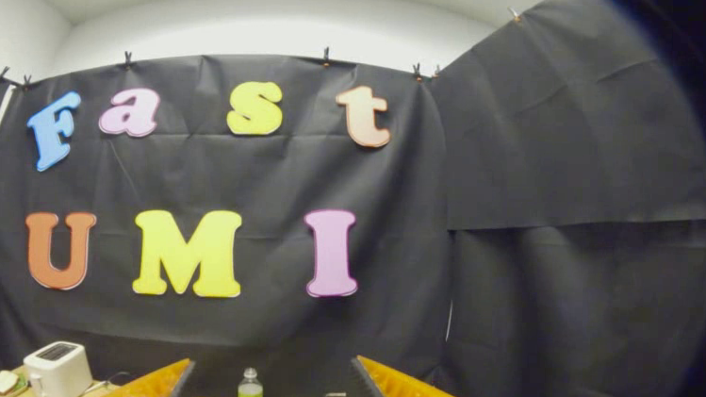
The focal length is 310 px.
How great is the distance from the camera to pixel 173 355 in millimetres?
683

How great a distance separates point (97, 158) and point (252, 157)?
0.56 meters

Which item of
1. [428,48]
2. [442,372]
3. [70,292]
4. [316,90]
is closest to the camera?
[70,292]

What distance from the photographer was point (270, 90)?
41.33 inches

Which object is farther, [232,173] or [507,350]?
[232,173]

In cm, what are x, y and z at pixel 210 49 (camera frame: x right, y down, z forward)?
(-55.4, -78.7, 108.4)

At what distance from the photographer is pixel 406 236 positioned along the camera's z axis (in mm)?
1029

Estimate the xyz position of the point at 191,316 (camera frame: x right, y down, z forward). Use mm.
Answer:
(-478, 402, 745)

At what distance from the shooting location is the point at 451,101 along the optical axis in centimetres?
114.1

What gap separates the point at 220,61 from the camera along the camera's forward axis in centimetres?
102.4

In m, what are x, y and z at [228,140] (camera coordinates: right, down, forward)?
(-0.406, -0.234, 0.943)

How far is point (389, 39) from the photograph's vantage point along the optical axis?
4.460 ft

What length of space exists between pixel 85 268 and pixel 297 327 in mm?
740

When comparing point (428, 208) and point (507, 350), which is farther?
point (428, 208)

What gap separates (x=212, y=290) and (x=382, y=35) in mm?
1531

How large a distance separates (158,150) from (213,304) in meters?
0.62

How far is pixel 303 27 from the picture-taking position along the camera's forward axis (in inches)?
49.16

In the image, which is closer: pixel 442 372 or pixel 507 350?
pixel 507 350

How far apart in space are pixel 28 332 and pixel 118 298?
455 millimetres

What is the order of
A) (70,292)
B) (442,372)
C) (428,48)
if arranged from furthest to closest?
(428,48)
(442,372)
(70,292)

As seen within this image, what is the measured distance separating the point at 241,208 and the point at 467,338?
89.4 cm

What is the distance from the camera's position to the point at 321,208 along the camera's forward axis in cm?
97.3

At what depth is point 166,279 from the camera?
0.76m
